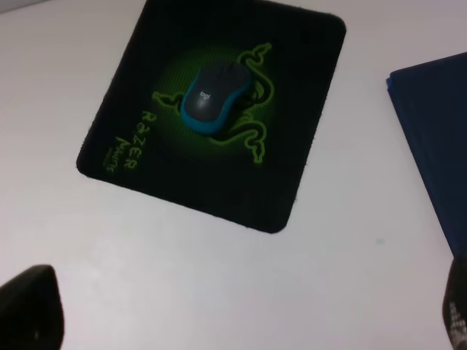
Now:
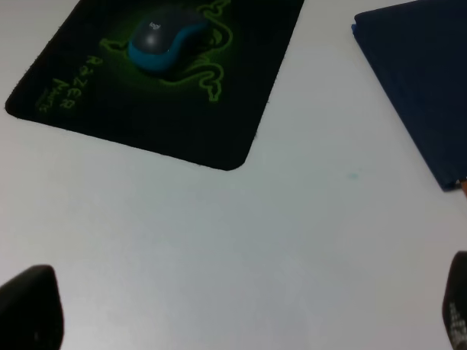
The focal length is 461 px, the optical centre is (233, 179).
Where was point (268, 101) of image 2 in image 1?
[306, 163]
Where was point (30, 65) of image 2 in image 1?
[93, 121]
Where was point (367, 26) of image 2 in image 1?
[402, 84]
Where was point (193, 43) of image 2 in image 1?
[238, 101]
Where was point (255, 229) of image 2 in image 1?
[295, 291]
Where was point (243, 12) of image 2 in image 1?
[283, 60]
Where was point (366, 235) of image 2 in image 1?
[388, 299]
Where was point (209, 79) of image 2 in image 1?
[253, 139]
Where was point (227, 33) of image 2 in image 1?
[268, 86]
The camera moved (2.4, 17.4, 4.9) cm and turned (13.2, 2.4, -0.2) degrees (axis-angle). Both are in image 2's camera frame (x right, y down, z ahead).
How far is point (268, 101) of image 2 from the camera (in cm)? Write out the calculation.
Same point in image 1: (306, 163)
Lens distortion: small
Corrected for the turn = (306, 163) rotated by (-13.2, -2.4, 0.2) degrees = (287, 270)
Parallax in y = 270 − 101 = 169 px
Pixels from centre = 270 − 179 = 91 px
Depth = (focal length × move down − pixels from centre × move ahead) ÷ parallax = (461 × 17.4 − 91 × 4.9) ÷ 169 = (8021.4 − 445.9) ÷ 169 = 7575.5 ÷ 169 = 44.8 cm
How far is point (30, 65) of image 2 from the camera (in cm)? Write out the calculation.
Same point in image 1: (93, 121)
Lens distortion: small
Corrected for the turn = (93, 121) rotated by (-13.2, -2.4, 0.2) degrees = (72, 227)
Parallax in y = 227 − 65 = 162 px
Pixels from centre = 227 − 179 = 48 px
Depth = (focal length × move down − pixels from centre × move ahead) ÷ parallax = (461 × 17.4 − 48 × 4.9) ÷ 162 = (8021.4 − 235.2) ÷ 162 = 7786.2 ÷ 162 = 48.1 cm
